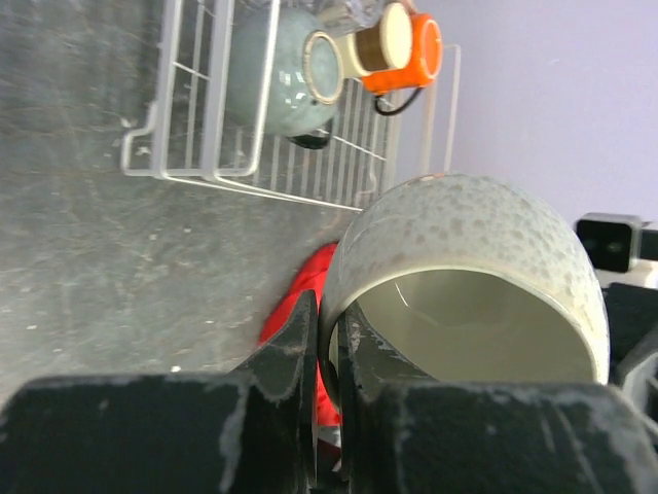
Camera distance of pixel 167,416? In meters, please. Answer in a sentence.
Pixel 167,416 lies at roughly 0.033 meters from the camera.
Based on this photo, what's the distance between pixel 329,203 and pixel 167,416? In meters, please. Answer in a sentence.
Pixel 329,203 and pixel 167,416 are 0.557 meters apart.
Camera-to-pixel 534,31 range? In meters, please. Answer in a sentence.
In camera coordinates, pixel 534,31 has a depth of 0.658 meters.
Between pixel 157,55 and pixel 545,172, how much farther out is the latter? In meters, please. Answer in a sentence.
The depth of pixel 545,172 minus the depth of pixel 157,55 comes out to 0.336 meters.
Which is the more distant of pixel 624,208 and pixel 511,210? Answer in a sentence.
Between pixel 624,208 and pixel 511,210, the one lying at greater depth is pixel 624,208.
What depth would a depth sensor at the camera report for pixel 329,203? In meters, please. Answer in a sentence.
Pixel 329,203 sits 0.585 meters from the camera.
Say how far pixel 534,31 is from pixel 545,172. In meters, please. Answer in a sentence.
The actual distance between pixel 534,31 and pixel 545,172 is close to 0.234 meters.
